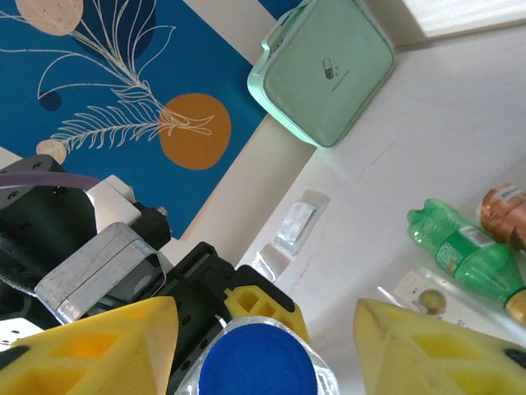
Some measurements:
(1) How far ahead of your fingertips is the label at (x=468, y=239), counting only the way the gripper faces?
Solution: Something like 21 cm.
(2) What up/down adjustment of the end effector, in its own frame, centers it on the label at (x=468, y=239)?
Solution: The up/down move of the end effector in its own frame that lines it up with the label at (x=468, y=239) is 12 cm down.
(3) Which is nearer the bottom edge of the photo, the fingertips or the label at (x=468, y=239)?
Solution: The fingertips are nearer the bottom of the photo than the label at (x=468, y=239).
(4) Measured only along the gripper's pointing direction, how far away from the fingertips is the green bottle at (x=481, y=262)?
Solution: 18 cm.
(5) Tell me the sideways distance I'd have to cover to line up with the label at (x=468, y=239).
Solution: Close to 21 cm right.
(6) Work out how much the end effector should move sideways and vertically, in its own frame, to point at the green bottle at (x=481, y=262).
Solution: Move the gripper 21 cm right and 12 cm down.
